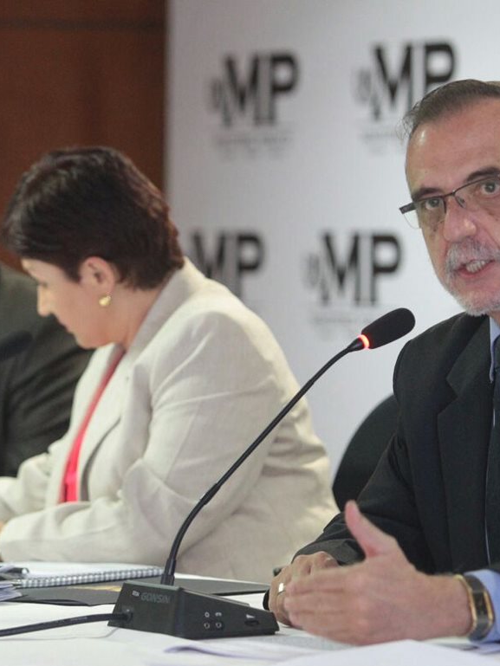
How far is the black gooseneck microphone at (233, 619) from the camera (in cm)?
394.3
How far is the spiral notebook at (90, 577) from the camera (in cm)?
431.4
